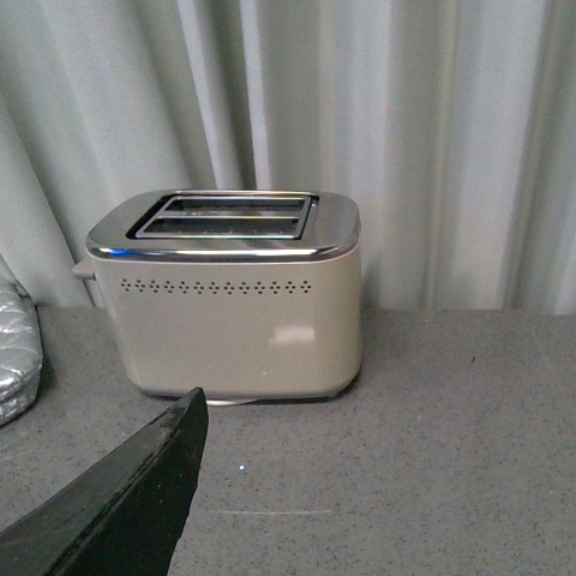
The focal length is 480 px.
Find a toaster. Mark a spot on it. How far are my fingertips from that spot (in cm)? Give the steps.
Where the fingertips would meet: pixel (392, 401), depth ≈ 10.0 cm
Toaster: pixel (232, 288), depth ≈ 42.2 cm
Forward = object depth - fingertip depth = 42.2 - 10.0 = 32.2 cm
Right of the fingertips ≈ -11.6 cm
Down from the fingertips ≈ -2.7 cm
Straight-line distance = √(forward² + right² + down²) = √(32.2² + (-11.6)² + (-2.7)²) = 34.3 cm
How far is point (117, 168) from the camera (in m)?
0.563
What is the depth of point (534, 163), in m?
0.587
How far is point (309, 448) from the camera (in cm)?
45.2
